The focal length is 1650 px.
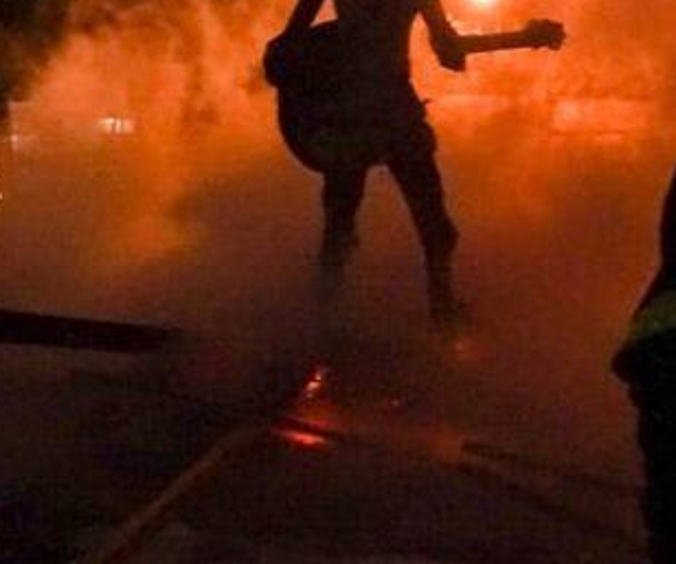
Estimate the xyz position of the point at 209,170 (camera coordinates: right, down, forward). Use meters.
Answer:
(-1.14, -0.99, 14.64)

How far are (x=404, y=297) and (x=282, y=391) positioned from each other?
2.66 m

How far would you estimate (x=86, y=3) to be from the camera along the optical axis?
61.8ft

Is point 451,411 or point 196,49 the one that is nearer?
point 451,411

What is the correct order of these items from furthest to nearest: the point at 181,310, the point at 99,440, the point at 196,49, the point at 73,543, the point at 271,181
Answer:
the point at 196,49 → the point at 271,181 → the point at 181,310 → the point at 99,440 → the point at 73,543

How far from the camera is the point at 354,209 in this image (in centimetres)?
732

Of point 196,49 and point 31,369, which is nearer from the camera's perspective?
point 31,369

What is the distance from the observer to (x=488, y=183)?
13.3 meters

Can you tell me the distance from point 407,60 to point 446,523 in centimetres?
273

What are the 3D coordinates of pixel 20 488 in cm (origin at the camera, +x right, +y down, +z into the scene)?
(-100, 65, 517)

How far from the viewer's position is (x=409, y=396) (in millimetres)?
6706

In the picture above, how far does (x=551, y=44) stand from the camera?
22.8 feet

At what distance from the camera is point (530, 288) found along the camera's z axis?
907cm

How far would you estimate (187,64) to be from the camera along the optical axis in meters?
16.7

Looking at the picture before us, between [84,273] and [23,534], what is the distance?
498cm

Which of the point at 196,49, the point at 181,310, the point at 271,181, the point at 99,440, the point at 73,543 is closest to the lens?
the point at 73,543

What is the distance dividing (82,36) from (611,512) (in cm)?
1455

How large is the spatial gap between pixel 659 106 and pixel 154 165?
460 centimetres

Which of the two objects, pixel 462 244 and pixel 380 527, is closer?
pixel 380 527

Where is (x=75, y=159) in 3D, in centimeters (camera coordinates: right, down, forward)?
(-250, -117, 1560)

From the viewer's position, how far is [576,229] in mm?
10907

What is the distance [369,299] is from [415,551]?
4402mm

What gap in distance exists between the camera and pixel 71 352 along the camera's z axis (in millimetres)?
6794
